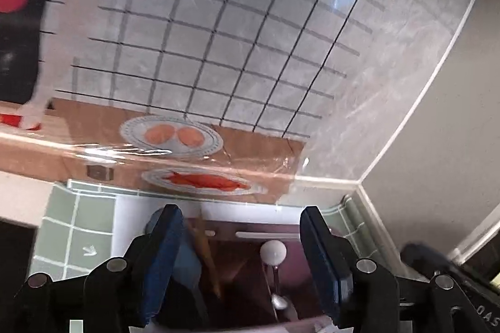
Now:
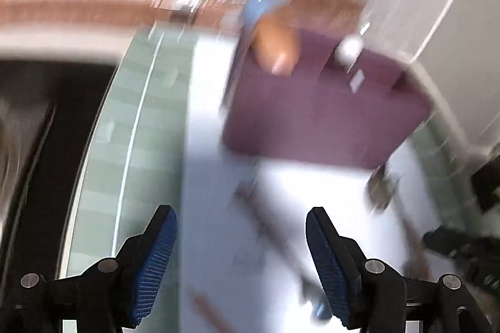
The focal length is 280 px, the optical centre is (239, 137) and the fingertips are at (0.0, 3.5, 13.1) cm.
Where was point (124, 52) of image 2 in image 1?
[43, 209]
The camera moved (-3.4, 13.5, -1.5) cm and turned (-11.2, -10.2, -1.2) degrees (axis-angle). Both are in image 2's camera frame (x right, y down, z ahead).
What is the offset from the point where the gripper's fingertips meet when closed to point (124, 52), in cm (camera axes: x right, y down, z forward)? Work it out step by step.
Match in image 1: (43, 209)
Lens distortion: too large to triangulate
Depth by eye ≈ 31.0 cm
Right of the camera ≈ -14.1 cm
Down from the camera ≈ -10.5 cm
From the fingertips = (right, down, depth) - fingertips = (-14.1, -10.5, 31.0) - (0.0, 3.5, 13.1) = (-14.1, -14.0, 17.9) cm
Between the fingers? no
